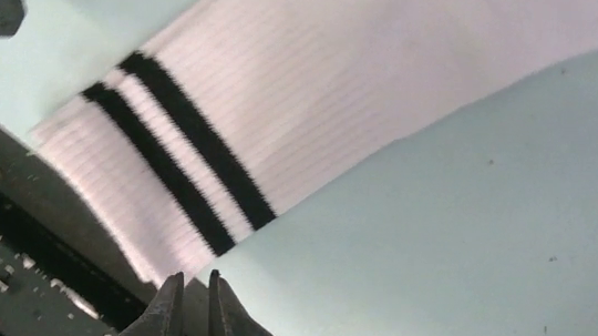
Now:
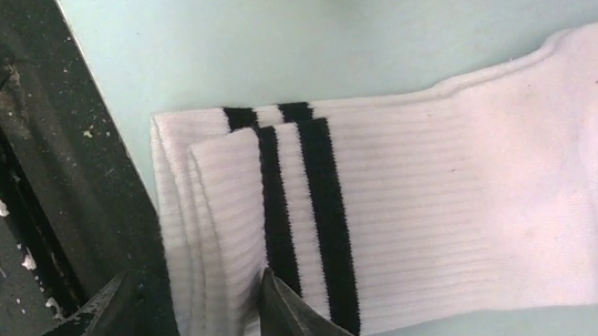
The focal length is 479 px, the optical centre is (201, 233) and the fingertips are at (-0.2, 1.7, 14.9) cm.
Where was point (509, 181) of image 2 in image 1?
[349, 12]
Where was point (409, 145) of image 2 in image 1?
[237, 34]
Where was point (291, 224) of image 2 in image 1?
[172, 155]
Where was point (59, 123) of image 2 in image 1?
[11, 155]
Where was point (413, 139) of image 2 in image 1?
[237, 26]
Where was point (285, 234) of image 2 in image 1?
[171, 166]
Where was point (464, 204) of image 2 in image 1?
[318, 55]
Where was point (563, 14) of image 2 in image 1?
out of view
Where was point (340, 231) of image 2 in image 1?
[214, 139]
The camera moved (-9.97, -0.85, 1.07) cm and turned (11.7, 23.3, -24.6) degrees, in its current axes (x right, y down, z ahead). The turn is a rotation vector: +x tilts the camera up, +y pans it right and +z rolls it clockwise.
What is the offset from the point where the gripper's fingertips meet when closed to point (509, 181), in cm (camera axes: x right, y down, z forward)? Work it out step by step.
In image 1: (349, 12)
Lens distortion: small
With the camera's turn undone = (349, 12) rotated by (-11.7, -23.3, 24.6) degrees = (201, 162)
Parallax in x = 201 - 509 = -308 px
Pixels from centre = 201 - 201 = 0 px
Depth = (focal length * move right - pixels from centre * move ahead) / parallax = (479 * (-9.97) - 0 * 1.07) / (-308) = (-4775.63 - 0) / (-308) = -4775.63 / (-308) = 15.5 cm
Right of the camera = (x - centre x) * depth / focal length = (509 - 201) * 15.5 / 479 = 10.0 cm
Down from the camera = (y - centre y) * depth / focal length = (181 - 233) * 15.5 / 479 = -1.7 cm
From the fingertips = (right, down, depth) - fingertips = (10.0, -1.7, 15.5) - (-0.2, 1.7, 14.9) = (10.2, -3.4, 0.6) cm
If I closed now, would that point be between the fingertips? no
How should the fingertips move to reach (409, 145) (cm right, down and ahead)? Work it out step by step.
In image 1: (237, 34)
Lens distortion: small
With the camera's turn undone = (237, 34) rotated by (-11.7, -23.3, 24.6) degrees = (104, 127)
Parallax in x = 104 - 409 = -305 px
Pixels from centre = 104 - 201 = -97 px
Depth = (focal length * move right - pixels from centre * move ahead) / parallax = (479 * (-9.97) - (-97) * 1.07) / (-305) = (-4775.63 - (-103.79)) / (-305) = -4671.84 / (-305) = 15.3 cm
Right of the camera = (x - centre x) * depth / focal length = (409 - 201) * 15.3 / 479 = 6.6 cm
Down from the camera = (y - centre y) * depth / focal length = (145 - 233) * 15.3 / 479 = -2.8 cm
From the fingertips = (right, down, depth) - fingertips = (6.6, -2.8, 15.3) - (-0.2, 1.7, 14.9) = (6.8, -4.5, 0.4) cm
If I closed now, would that point be between the fingertips? no
